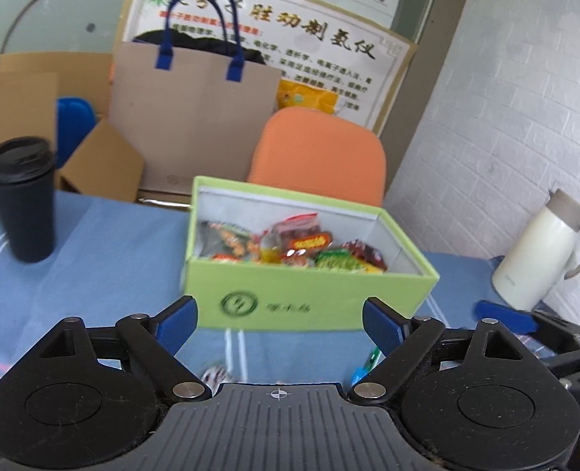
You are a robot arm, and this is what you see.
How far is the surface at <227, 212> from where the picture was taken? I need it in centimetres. 39.5
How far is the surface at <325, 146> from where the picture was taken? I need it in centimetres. 71.9
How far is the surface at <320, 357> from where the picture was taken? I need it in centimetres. 30.6
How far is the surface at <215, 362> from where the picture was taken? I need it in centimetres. 26.3
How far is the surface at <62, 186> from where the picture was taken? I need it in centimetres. 38.8
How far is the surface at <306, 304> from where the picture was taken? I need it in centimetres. 30.1
